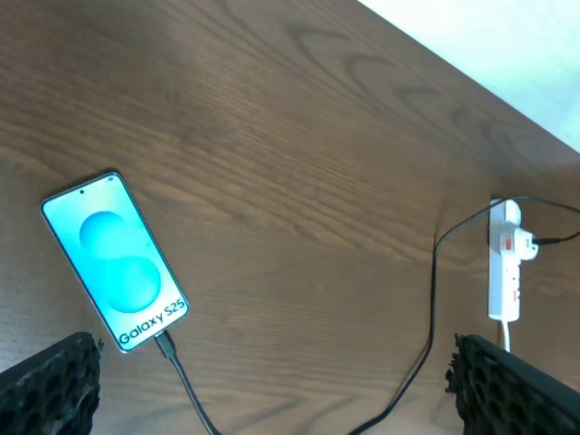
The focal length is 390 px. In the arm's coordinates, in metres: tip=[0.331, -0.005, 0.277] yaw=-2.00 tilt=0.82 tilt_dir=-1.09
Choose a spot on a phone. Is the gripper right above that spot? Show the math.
Phone: pixel (96, 221)
Where the gripper would land: (88, 300)
Error right in the picture ~ 0.000 m
Error up in the picture ~ 0.066 m
Picture right, in the arm's axes = (cos(yaw), sin(yaw)) = (cos(-2.00), sin(-2.00)) = (-0.416, -0.909)
Picture up, in the arm's axes = (-sin(yaw), cos(yaw)) = (0.909, -0.416)
Move = error right * picture right + error up * picture up = 0.000 * (-0.416, -0.909) + 0.066 * (0.909, -0.416) = (0.060, -0.027) m
New position = tip + move = (0.331, -0.005) + (0.060, -0.027) = (0.391, -0.032) m
Length of the move = sqrt(0.060**2 + (-0.027)**2) = 0.066 m
Lined up (within 0.02 m)? 0.066 >= 0.02, so no
